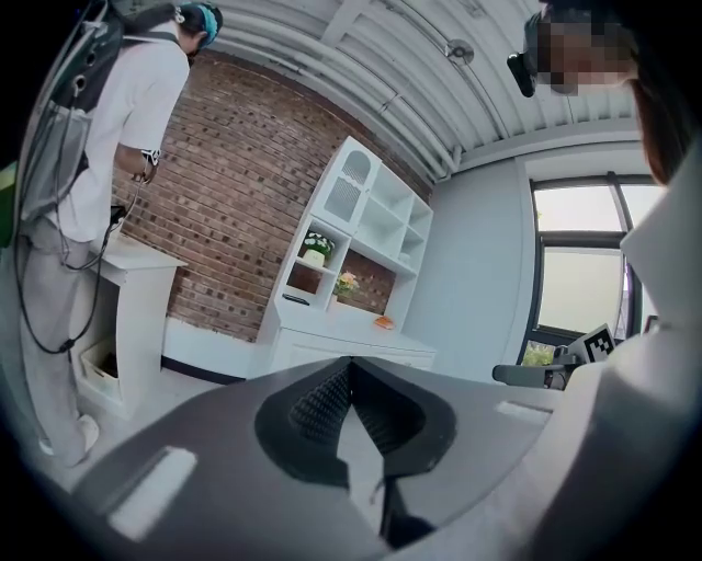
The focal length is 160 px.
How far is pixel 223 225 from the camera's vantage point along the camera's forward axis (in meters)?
0.884

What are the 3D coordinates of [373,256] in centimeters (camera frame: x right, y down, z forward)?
(17.7, -16.1, 129.1)

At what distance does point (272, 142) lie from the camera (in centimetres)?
96.3

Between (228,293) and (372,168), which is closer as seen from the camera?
(228,293)

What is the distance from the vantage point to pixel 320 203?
88.2 cm

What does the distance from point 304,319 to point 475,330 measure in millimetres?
1276

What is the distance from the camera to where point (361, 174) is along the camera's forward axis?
103.1cm

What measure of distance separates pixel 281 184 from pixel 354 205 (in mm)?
560

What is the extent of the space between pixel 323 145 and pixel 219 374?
190.3cm

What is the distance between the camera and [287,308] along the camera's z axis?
72.3cm

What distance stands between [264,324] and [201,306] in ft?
1.638

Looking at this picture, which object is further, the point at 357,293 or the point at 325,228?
the point at 357,293

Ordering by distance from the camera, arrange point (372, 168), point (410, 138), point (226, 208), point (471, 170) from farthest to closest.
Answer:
point (471, 170), point (410, 138), point (372, 168), point (226, 208)

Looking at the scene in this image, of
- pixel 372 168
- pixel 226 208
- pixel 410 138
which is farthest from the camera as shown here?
pixel 410 138

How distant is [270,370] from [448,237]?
6.071 ft

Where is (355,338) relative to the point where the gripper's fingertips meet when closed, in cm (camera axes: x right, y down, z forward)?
(1.3, 20.8, 57.8)

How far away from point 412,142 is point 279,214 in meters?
1.463

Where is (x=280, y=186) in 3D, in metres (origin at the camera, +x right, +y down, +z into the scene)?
(-0.500, -0.643, 1.044)

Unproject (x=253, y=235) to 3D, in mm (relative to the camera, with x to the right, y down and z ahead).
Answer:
(-641, -280, 994)

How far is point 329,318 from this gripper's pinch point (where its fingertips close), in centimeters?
79.8

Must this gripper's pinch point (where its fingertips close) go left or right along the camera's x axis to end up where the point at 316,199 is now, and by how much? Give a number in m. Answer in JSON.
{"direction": "left", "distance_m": 0.200}

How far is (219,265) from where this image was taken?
89.8 centimetres

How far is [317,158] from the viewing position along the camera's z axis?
115.6 cm

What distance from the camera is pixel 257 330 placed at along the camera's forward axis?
104.4 centimetres

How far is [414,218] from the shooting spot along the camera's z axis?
157.7cm

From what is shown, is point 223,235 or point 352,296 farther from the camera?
point 352,296

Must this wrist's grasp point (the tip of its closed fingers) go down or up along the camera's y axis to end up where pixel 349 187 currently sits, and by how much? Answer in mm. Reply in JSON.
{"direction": "up", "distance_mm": 617}
